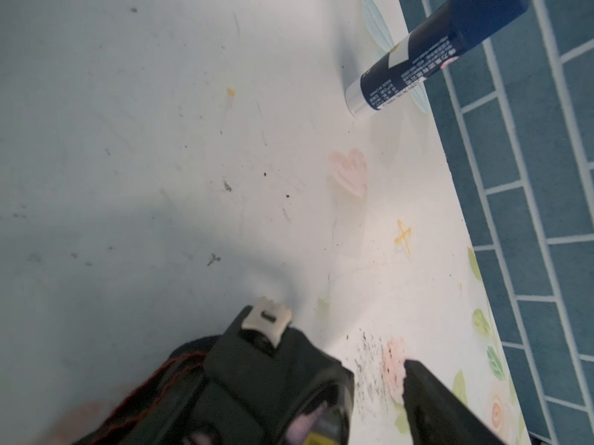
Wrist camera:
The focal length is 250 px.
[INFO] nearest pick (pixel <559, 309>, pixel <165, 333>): pixel <165, 333>
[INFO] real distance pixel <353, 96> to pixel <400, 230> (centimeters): 9.9
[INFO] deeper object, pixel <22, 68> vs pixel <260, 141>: pixel <260, 141>
